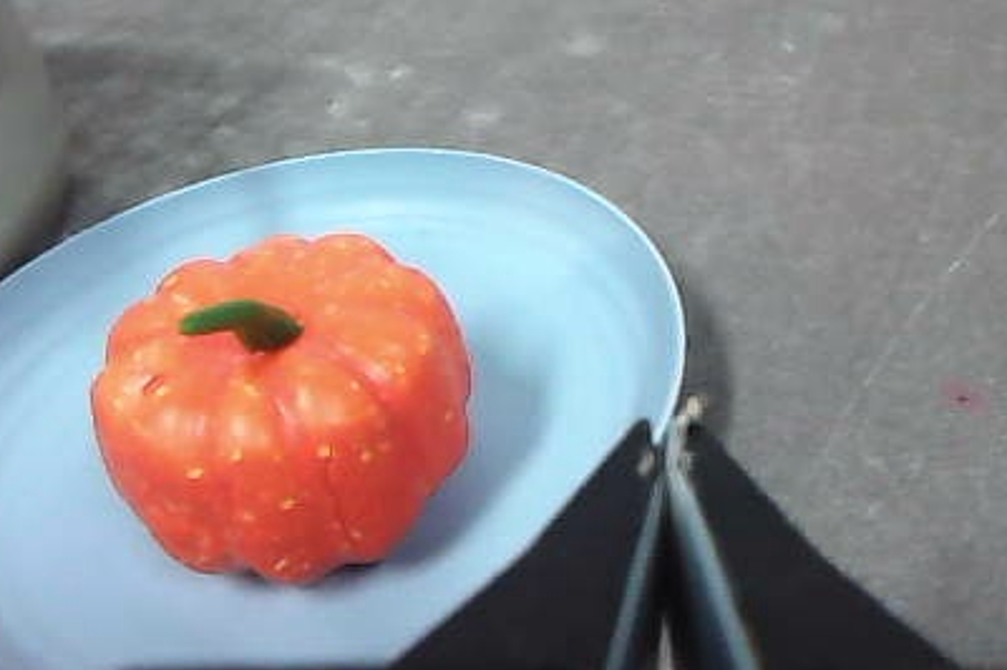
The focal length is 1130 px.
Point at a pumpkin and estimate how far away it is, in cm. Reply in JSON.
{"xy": [280, 396], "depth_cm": 23.1}
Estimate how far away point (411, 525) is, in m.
0.25
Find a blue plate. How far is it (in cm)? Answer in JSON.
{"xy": [6, 580], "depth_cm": 25.9}
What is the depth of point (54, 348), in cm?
31.6
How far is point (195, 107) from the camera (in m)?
0.45
